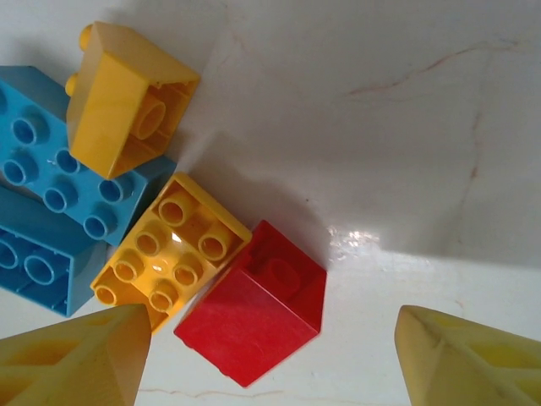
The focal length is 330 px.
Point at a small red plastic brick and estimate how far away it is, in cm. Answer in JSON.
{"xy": [262, 312], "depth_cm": 9.6}
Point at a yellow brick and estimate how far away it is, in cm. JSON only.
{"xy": [130, 90], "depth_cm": 8.0}
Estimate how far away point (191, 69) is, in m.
0.106
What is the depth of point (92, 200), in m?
0.110
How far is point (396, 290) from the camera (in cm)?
11.9
